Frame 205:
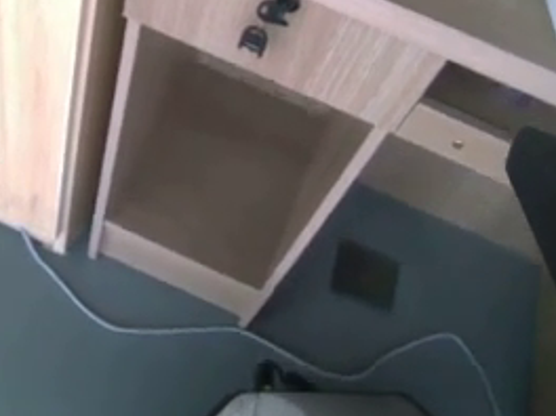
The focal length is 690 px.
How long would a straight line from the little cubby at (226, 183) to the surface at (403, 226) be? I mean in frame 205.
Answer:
Approximately 34.6 cm.
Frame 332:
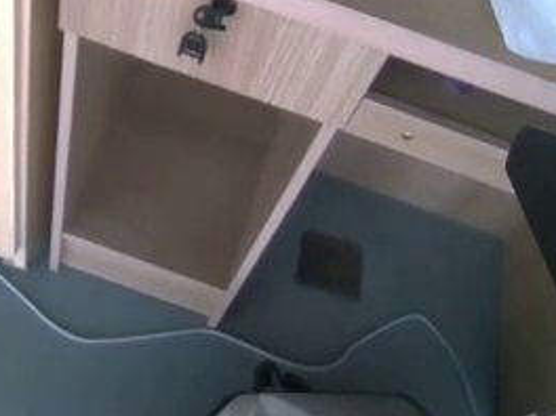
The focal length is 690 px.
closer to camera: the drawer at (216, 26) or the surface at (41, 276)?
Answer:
The drawer at (216, 26).
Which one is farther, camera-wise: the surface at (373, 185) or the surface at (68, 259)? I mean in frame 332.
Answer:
The surface at (373, 185).
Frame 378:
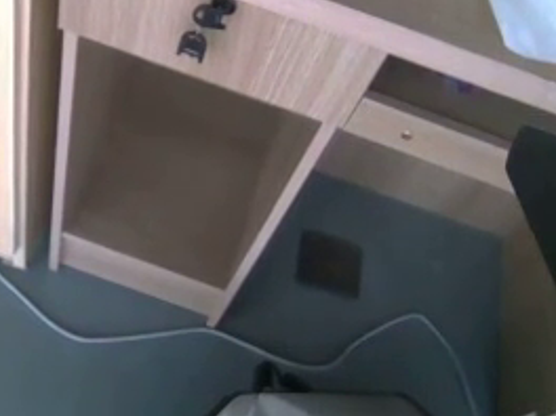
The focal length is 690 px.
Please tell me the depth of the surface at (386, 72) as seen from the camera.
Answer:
Approximately 62.3 cm.
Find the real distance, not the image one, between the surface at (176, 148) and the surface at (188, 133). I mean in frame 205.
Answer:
Approximately 3.6 cm.
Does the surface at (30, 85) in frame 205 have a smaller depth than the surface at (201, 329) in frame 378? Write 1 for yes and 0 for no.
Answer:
1
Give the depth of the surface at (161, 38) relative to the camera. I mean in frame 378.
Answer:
Approximately 57.9 cm.
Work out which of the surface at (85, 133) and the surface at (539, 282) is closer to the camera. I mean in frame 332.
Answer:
The surface at (85, 133).
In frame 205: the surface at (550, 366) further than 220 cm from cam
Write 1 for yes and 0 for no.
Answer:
0
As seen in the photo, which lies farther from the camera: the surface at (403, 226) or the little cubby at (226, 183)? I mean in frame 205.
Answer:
The surface at (403, 226).
